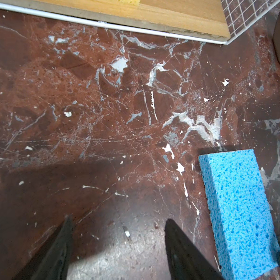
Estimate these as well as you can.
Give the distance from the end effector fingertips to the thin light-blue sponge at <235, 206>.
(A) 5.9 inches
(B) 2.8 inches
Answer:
(A) 5.9 inches
